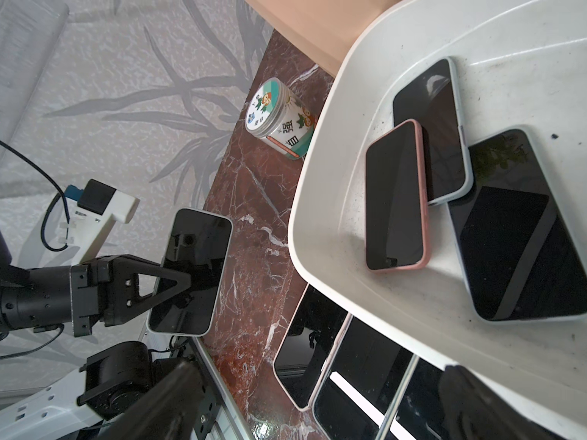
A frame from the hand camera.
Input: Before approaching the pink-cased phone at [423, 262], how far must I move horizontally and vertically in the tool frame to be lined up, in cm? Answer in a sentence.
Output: Shift 9.0 centimetres right and 3.9 centimetres down.
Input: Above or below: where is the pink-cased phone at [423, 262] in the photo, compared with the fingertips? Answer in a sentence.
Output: In the photo, the pink-cased phone at [423, 262] is above the fingertips.
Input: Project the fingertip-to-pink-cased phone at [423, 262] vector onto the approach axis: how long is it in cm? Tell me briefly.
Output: 13.0 centimetres more.
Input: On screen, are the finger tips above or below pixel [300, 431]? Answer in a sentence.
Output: In the picture, the finger tips are above pixel [300, 431].
